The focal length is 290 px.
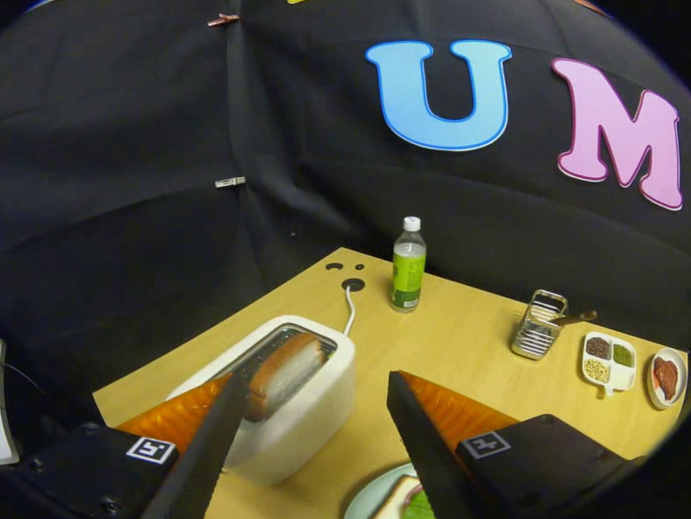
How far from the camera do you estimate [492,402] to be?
36.1cm

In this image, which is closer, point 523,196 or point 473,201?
point 523,196

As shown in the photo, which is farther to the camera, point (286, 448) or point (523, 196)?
point (523, 196)

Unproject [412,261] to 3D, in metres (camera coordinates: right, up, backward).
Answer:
(0.123, -0.004, -0.528)

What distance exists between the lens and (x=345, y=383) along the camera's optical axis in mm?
276

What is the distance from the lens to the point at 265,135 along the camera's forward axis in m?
0.804

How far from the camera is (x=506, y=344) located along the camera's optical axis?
471mm

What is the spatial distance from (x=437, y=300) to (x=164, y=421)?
0.601 meters

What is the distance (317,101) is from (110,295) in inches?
32.82

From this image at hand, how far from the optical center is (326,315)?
0.590 meters

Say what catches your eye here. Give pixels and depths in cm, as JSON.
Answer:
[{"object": "toaster", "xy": [298, 428], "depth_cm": 21.5}]

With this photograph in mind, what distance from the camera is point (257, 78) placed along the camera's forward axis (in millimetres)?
714

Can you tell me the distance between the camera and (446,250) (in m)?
0.706

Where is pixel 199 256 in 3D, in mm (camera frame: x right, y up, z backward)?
(-439, 10, -805)

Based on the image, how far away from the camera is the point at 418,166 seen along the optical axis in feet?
2.116

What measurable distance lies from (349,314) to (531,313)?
1.163ft

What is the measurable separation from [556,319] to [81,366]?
1.129m

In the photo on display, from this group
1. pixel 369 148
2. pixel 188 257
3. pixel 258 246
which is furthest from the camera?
pixel 258 246
